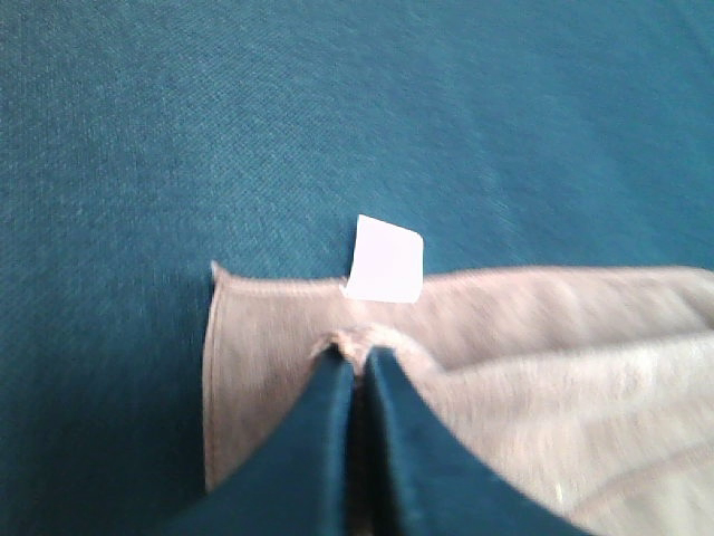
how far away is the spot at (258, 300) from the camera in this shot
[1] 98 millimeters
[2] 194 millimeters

2

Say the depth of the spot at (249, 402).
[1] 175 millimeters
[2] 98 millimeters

1

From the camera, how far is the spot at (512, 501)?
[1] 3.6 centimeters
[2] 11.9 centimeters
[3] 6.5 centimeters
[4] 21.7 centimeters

3

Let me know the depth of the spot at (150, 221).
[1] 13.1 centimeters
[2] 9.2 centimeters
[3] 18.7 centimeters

3

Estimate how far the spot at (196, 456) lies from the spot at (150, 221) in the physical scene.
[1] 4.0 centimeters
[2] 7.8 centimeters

2

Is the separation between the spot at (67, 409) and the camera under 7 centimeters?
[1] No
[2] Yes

1

